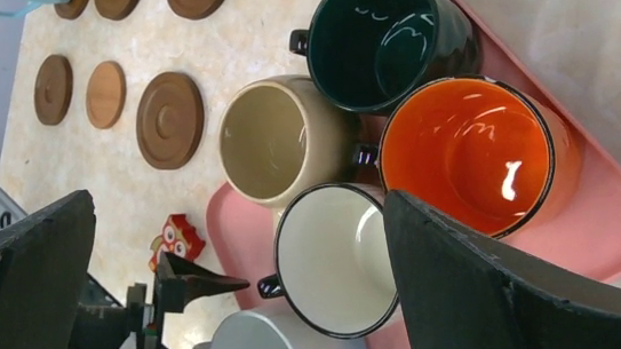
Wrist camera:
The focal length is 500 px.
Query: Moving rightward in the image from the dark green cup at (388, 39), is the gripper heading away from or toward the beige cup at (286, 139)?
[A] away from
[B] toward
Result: [A]
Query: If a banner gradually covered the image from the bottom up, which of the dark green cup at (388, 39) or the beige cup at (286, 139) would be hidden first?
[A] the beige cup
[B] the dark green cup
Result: [A]
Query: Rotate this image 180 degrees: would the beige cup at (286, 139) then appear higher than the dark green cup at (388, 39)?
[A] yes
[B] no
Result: [A]
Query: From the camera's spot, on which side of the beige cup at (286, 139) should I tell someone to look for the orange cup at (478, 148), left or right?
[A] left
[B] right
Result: [B]
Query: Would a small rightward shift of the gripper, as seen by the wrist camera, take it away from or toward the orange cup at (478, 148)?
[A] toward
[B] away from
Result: [A]
